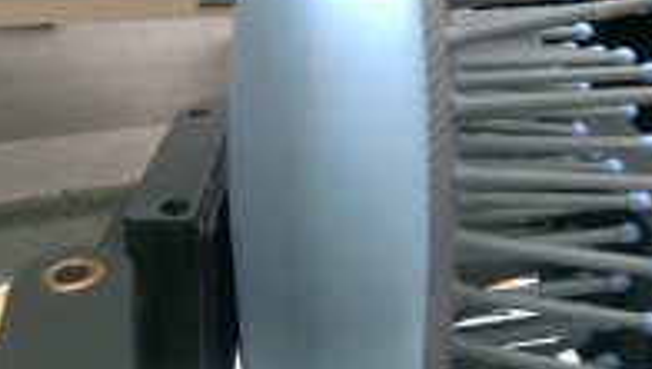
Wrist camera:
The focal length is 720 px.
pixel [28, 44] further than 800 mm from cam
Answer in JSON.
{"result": true}
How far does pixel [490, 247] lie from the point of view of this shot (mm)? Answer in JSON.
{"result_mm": 83}
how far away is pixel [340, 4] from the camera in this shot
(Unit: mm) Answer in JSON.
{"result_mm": 65}
